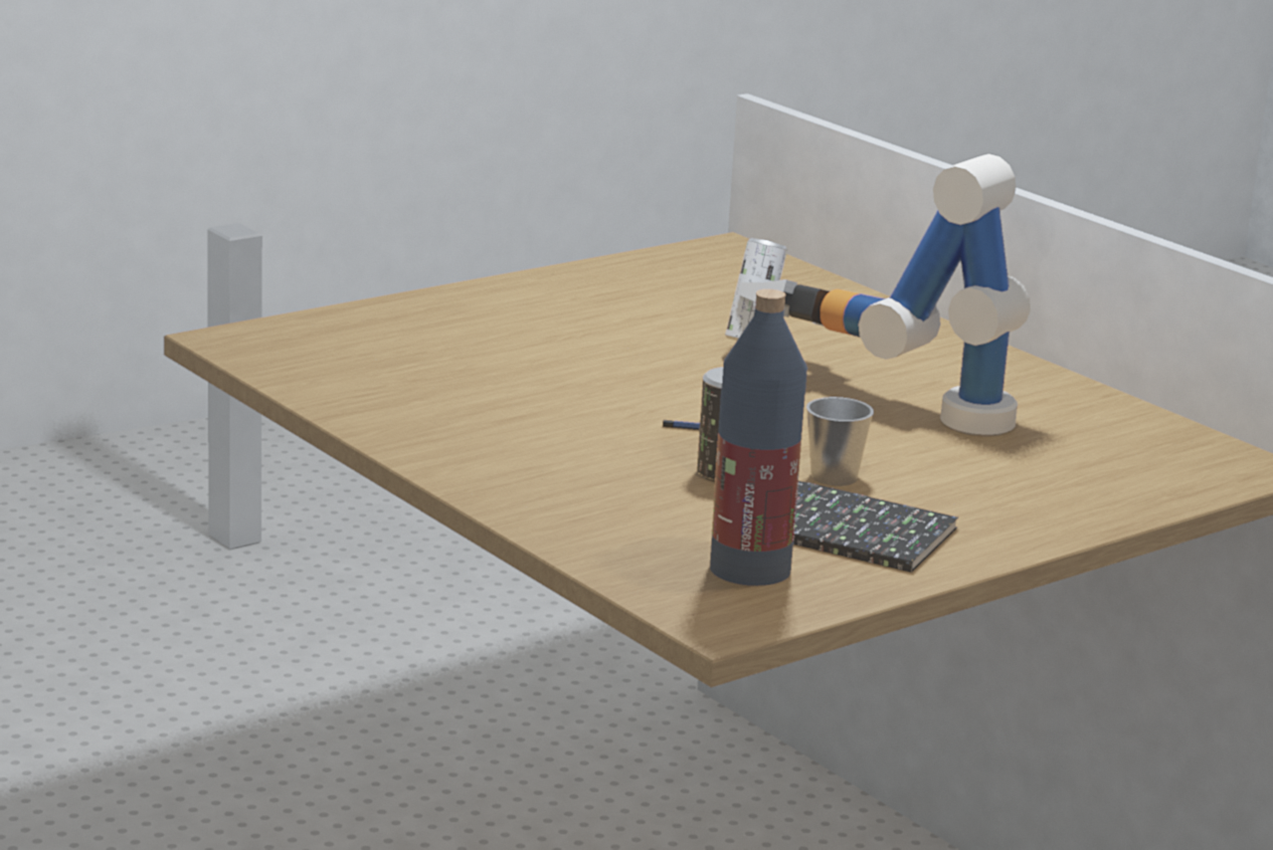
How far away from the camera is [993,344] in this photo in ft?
10.83

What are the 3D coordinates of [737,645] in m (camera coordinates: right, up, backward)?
(0.102, -0.222, -2.737)

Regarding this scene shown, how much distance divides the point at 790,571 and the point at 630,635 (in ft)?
0.68

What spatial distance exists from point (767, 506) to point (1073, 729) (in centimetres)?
101.6

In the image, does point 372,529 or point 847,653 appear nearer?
point 847,653

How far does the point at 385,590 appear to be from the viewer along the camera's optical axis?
183.10 inches

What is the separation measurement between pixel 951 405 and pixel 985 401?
4.1 cm

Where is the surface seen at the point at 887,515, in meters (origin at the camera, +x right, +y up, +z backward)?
(0.281, -0.101, -3.042)

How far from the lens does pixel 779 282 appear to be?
11.295ft

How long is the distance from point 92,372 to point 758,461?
2.65 meters

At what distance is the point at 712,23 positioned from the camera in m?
5.69

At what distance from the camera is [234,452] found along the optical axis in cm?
471.1

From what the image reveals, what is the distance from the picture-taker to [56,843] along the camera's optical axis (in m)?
3.81

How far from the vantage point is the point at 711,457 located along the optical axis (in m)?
3.13

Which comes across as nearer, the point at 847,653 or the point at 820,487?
the point at 820,487

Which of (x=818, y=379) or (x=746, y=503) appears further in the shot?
(x=818, y=379)

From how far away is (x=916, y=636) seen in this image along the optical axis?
12.837ft
